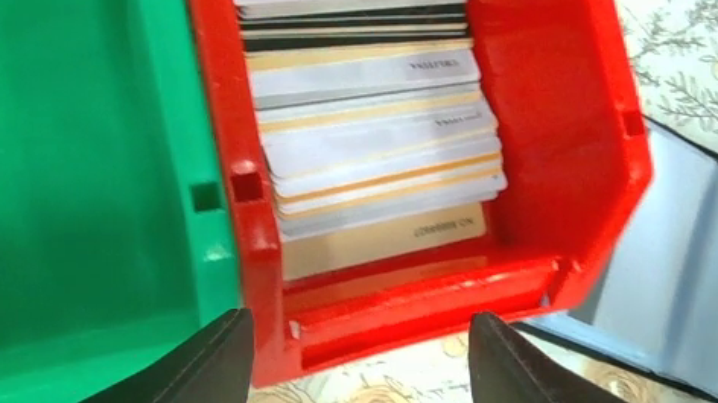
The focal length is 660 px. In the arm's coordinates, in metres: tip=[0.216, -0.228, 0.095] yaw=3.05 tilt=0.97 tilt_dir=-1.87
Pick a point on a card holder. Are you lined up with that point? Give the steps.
Card holder: pixel (706, 312)
Where the gripper would land if lowered vertically: (319, 315)
Offset right in the image ≈ 0.175 m
Offset up in the image ≈ -0.004 m
Image right, in the arm's axes = (cos(yaw), sin(yaw)) = (cos(3.05), sin(3.05)) = (-0.996, 0.091)
Image up, in the arm's axes = (-sin(yaw), cos(yaw)) = (-0.091, -0.996)
Move = offset right * image right + offset up * image up = 0.175 * (-0.996, 0.091) + (-0.004) * (-0.091, -0.996) = (-0.174, 0.020) m
Goal = tip + move = (0.216, -0.228) + (-0.174, 0.020) = (0.042, -0.208) m
Distance to move = sqrt((-0.174)^2 + 0.020^2) = 0.175 m
Lined up (within 0.02 m)? 0.175 >= 0.02, so no
